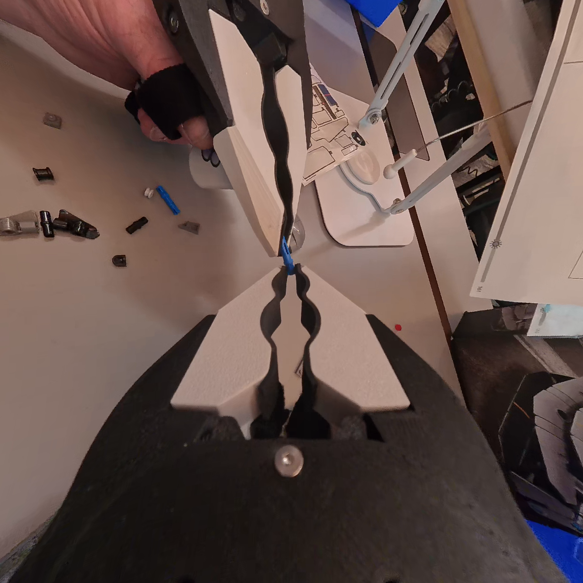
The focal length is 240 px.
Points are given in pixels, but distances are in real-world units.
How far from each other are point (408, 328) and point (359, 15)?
0.550 meters

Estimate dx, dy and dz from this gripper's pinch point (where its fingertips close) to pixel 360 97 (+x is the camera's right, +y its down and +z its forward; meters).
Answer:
(0.106, -0.282, 0.223)

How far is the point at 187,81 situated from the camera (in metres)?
0.112

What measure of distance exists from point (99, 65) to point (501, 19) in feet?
0.816

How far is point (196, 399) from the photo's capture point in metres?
0.064

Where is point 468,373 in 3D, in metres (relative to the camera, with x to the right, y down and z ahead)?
(0.246, 0.114, 0.339)

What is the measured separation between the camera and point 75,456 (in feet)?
0.461

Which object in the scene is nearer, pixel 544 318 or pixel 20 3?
pixel 20 3

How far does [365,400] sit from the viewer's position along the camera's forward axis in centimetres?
6.5

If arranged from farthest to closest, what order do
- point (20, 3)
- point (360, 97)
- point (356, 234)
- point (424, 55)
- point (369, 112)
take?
1. point (424, 55)
2. point (360, 97)
3. point (369, 112)
4. point (356, 234)
5. point (20, 3)

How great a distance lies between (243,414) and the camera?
6.8 centimetres

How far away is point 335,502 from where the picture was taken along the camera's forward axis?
0.044 metres

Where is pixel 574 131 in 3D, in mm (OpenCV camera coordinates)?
(156, -88, 134)

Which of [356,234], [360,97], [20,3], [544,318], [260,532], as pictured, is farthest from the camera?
[360,97]

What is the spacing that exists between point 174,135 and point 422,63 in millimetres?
2511

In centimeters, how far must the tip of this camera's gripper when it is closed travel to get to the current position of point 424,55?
260.5

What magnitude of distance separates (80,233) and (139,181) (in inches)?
2.34

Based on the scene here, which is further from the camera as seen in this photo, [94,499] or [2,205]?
[2,205]

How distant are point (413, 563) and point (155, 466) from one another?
0.156 ft

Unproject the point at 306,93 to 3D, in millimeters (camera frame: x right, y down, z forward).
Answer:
(9, -120, 148)

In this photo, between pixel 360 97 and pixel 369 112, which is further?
pixel 360 97

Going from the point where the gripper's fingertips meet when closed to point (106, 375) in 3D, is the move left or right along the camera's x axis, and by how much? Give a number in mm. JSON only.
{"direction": "left", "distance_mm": 118}

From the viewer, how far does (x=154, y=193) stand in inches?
7.64

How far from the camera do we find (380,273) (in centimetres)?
31.0

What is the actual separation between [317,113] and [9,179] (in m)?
0.303

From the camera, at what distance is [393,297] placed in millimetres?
313

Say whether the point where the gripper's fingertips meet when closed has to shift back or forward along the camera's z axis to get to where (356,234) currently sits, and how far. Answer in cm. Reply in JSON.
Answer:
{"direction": "forward", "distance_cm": 14.6}
